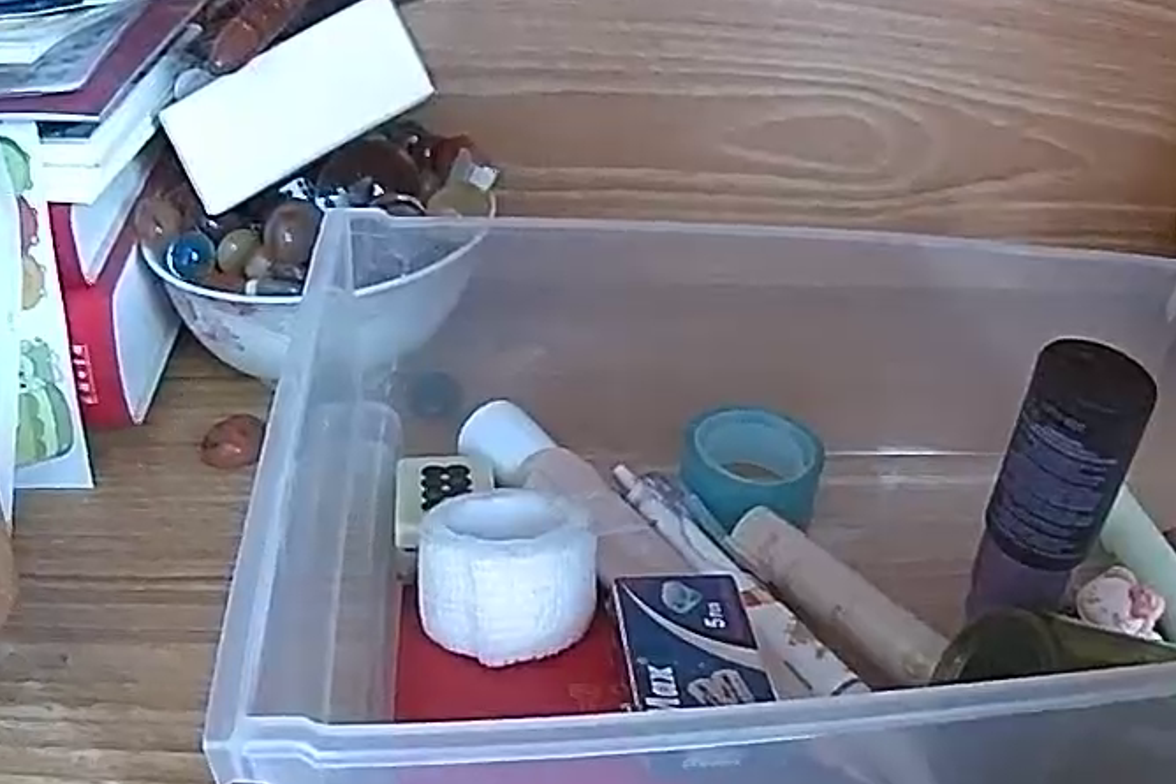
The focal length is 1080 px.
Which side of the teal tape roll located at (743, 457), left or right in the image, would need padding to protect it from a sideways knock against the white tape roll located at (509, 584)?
left
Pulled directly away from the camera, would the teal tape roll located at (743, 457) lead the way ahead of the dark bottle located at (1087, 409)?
yes
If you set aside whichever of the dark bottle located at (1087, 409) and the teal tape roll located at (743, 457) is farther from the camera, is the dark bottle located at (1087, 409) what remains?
yes
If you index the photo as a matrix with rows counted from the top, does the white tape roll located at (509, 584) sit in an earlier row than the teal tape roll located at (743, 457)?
no
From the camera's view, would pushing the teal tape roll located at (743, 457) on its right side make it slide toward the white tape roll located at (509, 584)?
yes
